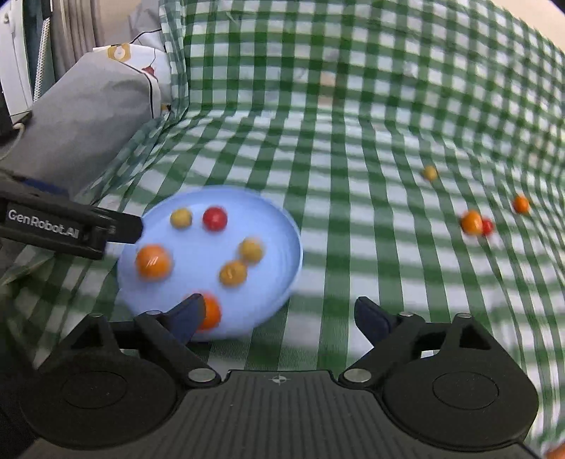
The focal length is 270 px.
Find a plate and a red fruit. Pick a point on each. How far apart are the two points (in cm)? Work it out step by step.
Plate: pixel (198, 252), depth ≈ 28.3 cm
Red fruit: pixel (214, 219), depth ≈ 29.5 cm
Difference in the image plane ≈ 4.1 cm
Depth difference = 29.5 - 28.3 = 1.2 cm
Straight-line distance = √(difference in the image plane² + depth difference²) = √(4.1² + 1.2²) = 4.3 cm
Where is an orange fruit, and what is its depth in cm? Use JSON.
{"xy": [154, 262], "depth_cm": 23.9}
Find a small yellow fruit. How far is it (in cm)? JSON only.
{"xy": [181, 219], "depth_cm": 29.6}
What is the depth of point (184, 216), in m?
0.298
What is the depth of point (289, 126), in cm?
49.1
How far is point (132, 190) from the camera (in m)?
0.330
